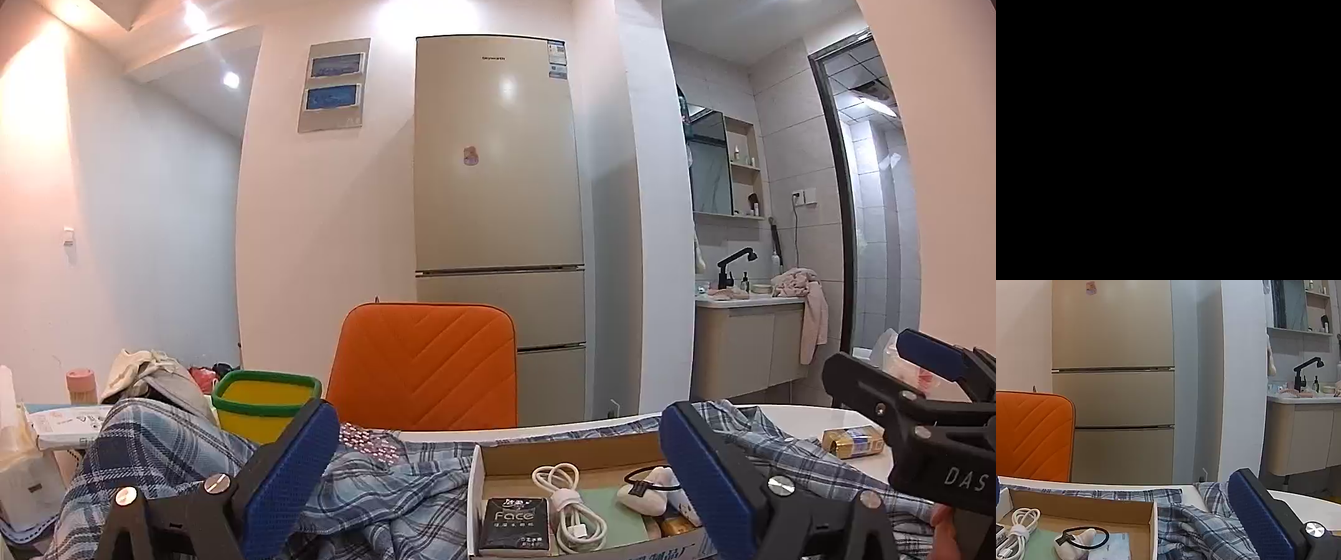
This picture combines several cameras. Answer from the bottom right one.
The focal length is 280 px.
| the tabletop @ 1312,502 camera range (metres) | 0.459 |
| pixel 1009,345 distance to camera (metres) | 1.456 |
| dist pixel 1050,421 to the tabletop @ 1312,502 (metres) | 0.575 |
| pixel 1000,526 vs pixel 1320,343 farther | pixel 1320,343 |
